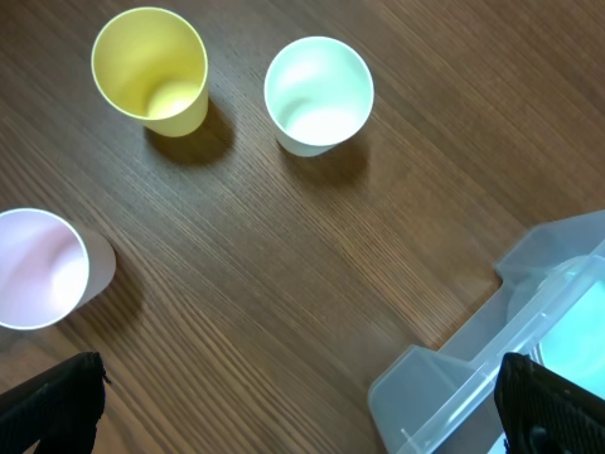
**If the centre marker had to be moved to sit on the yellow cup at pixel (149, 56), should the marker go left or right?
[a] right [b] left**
[b]

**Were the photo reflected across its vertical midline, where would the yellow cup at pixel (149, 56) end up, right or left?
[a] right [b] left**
[a]

